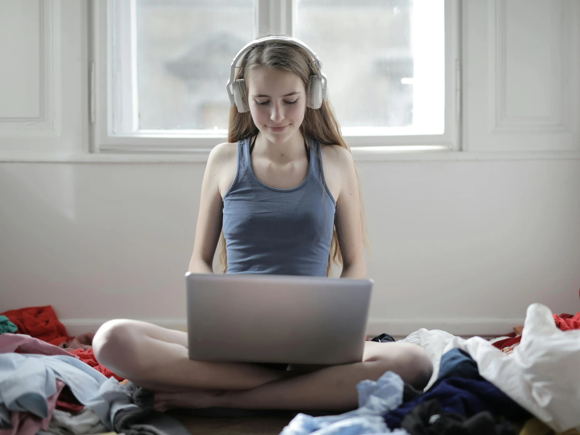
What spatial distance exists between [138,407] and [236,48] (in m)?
1.68

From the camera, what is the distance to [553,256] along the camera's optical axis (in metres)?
2.17

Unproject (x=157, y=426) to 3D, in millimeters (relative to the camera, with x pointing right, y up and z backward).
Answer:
(-266, -421, -1070)

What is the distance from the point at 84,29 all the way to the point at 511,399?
2.09 metres

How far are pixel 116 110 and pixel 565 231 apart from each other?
1.96 meters

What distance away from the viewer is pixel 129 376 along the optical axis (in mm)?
1119

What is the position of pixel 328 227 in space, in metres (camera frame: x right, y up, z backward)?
(0.11, -0.03, -1.49)

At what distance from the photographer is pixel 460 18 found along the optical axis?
2.19m

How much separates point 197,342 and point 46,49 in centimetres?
172

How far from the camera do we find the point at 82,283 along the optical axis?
2218 millimetres

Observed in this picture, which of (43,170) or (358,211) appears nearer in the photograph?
(358,211)

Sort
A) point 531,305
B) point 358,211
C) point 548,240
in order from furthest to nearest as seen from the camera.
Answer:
point 548,240
point 358,211
point 531,305

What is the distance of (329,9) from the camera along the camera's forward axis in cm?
232

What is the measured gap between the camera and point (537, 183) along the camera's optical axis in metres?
2.17

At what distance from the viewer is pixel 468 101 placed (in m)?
2.18

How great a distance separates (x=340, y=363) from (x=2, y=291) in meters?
1.70

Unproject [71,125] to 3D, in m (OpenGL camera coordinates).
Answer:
(-0.90, 0.38, -2.21)

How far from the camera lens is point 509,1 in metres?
2.17

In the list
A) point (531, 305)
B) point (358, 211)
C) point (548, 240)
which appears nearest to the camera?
point (531, 305)

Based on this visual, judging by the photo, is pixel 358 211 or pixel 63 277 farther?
pixel 63 277

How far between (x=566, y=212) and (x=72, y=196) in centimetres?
205

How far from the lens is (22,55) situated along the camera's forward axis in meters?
2.20
